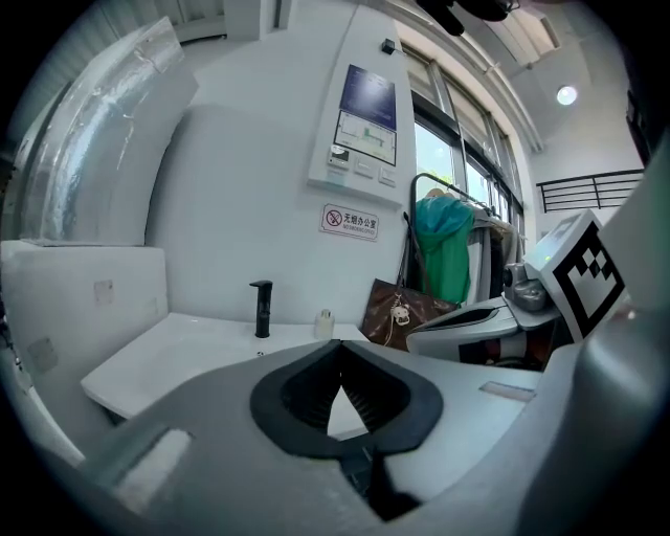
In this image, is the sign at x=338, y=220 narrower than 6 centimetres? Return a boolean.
false
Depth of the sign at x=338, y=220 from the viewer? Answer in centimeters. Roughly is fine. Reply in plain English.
That's 60 centimetres.
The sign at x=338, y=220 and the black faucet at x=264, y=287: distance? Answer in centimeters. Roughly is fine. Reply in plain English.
They're about 37 centimetres apart.
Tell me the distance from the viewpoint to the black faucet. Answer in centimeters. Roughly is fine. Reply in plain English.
Somewhere near 43 centimetres.
